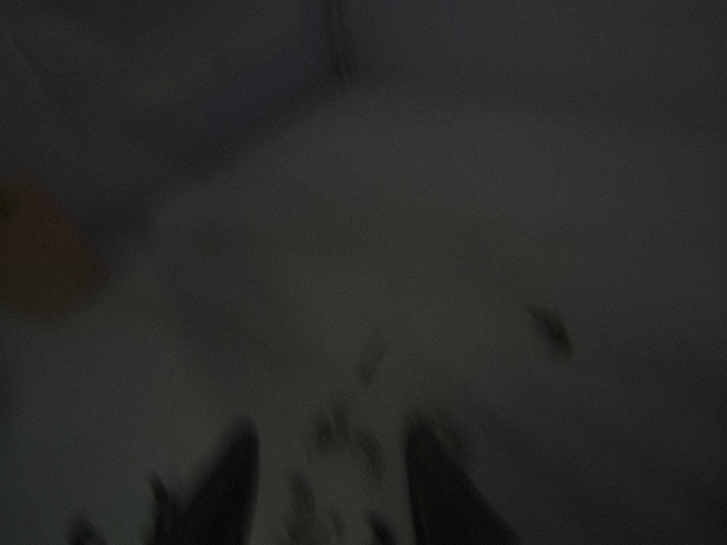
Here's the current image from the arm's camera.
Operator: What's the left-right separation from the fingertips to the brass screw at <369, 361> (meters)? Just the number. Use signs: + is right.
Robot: +0.036
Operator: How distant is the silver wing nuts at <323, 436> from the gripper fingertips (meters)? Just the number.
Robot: 0.136
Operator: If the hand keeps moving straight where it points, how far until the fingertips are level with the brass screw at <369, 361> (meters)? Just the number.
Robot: 0.121
